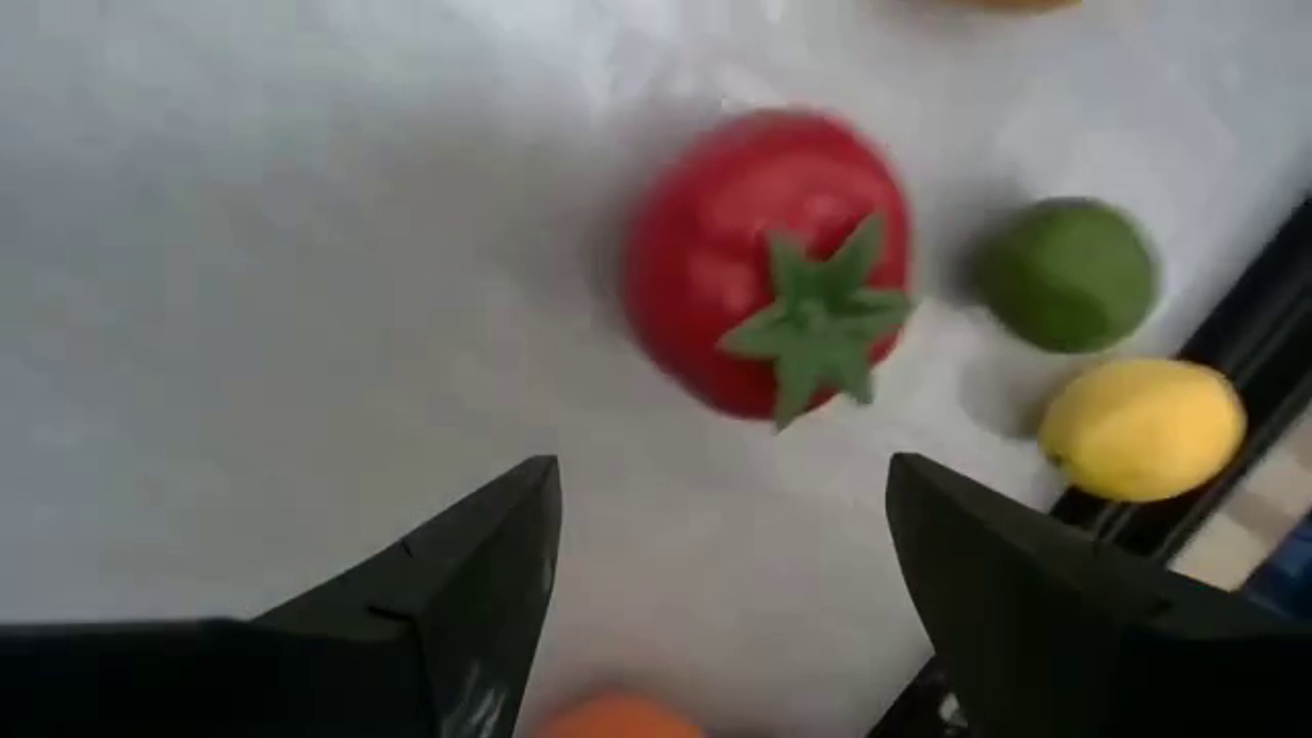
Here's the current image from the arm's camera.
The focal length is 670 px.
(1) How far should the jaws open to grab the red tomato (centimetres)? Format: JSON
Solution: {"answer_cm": 6.6}
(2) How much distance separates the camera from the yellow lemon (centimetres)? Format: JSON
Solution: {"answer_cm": 22.9}
